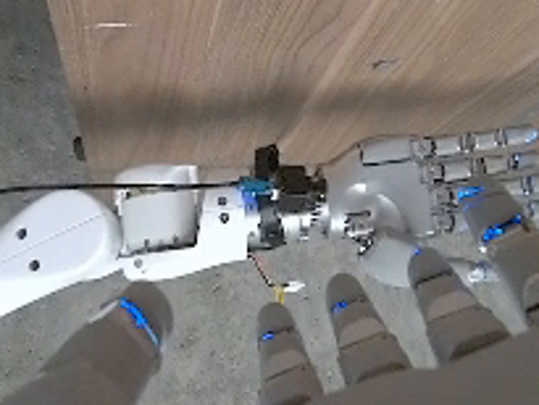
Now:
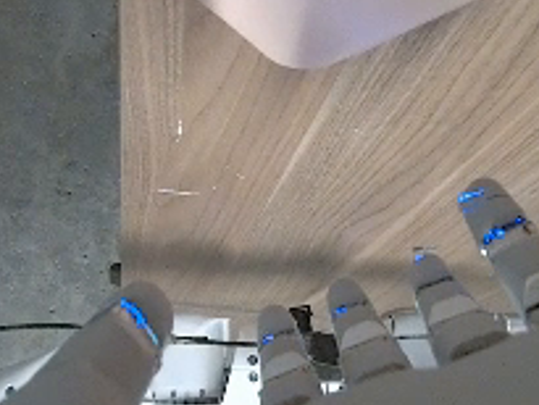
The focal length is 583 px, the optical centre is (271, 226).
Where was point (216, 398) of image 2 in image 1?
[190, 242]
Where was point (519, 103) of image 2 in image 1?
out of view
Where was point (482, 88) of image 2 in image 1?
out of view
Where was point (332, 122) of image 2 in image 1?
out of view
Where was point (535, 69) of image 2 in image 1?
out of view
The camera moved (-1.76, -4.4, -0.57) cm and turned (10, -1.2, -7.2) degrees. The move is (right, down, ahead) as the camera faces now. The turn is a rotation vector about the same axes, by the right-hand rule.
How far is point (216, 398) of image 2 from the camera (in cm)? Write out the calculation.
Same point in image 1: (190, 242)
Lens distortion: small, but non-square pixels can throw off triangulation
Estimated depth ≈ 49.5 cm
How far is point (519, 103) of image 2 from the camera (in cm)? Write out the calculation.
Same point in image 1: out of view, so can't triangulate
Estimated depth ≈ 30.8 cm
